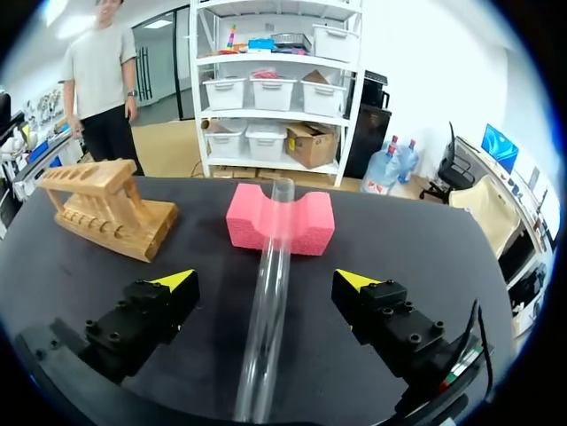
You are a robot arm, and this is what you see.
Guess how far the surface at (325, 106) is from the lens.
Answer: 1.096 meters
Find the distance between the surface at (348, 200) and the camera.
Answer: 0.219 meters
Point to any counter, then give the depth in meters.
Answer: (399, 248), 0.163 meters
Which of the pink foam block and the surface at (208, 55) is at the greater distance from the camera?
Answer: The surface at (208, 55)
